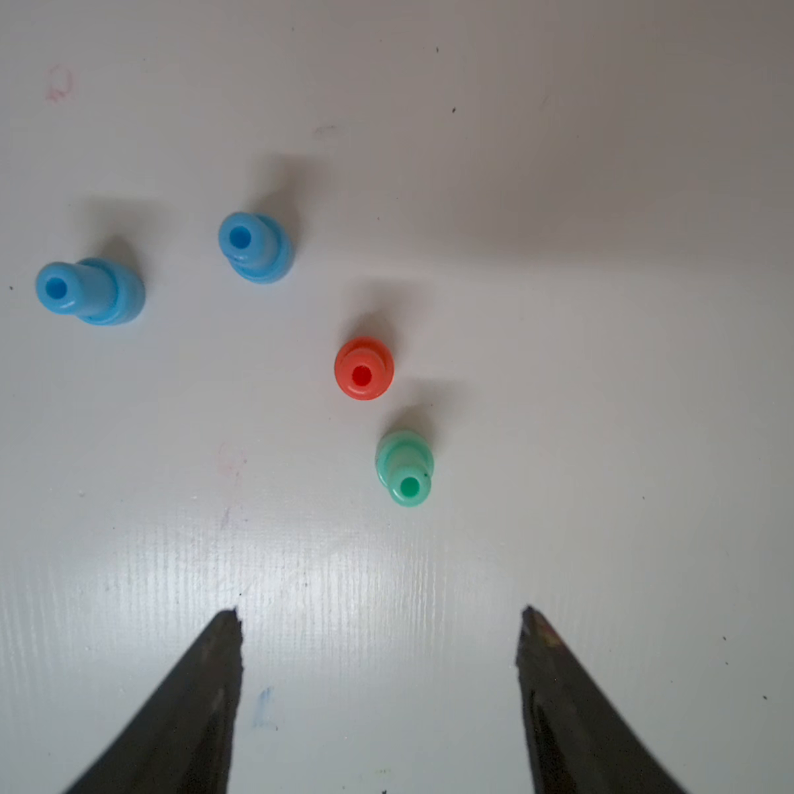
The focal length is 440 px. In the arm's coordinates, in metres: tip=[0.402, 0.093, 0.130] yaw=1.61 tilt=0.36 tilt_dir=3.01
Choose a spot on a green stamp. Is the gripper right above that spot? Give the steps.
Green stamp: at (404, 472)
Spot straight below the gripper: (366, 473)
Error right in the picture ≈ 0.013 m
Error up in the picture ≈ 0.011 m
Picture right, in the arm's axes = (cos(yaw), sin(yaw)) = (cos(1.61), sin(1.61)) = (-0.039, 0.999)
Picture up, in the arm's axes = (-sin(yaw), cos(yaw)) = (-0.999, -0.039)
Move = error right * picture right + error up * picture up = 0.013 * (-0.039, 0.999) + 0.011 * (-0.999, -0.039) = (-0.011, 0.013) m
New position = tip + move = (0.402, 0.093) + (-0.011, 0.013) = (0.391, 0.106) m
Distance to move = sqrt((-0.011)^2 + 0.013^2) = 0.017 m
Lined up (within 0.02 m)? 0.017 < 0.02, so yes
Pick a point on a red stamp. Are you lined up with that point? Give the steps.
Red stamp: at (364, 370)
Spot straight below the gripper: (366, 473)
Error right in the picture ≈ -0.002 m
Error up in the picture ≈ 0.048 m
Picture right, in the arm's axes = (cos(yaw), sin(yaw)) = (cos(1.61), sin(1.61)) = (-0.039, 0.999)
Picture up, in the arm's axes = (-sin(yaw), cos(yaw)) = (-0.999, -0.039)
Move = error right * picture right + error up * picture up = -0.002 * (-0.039, 0.999) + 0.048 * (-0.999, -0.039) = (-0.048, -0.004) m
New position = tip + move = (0.402, 0.093) + (-0.048, -0.004) = (0.354, 0.089) m
Distance to move = sqrt((-0.048)^2 + (-0.004)^2) = 0.048 m
Lined up (within 0.02 m)? 0.048 >= 0.02, so no
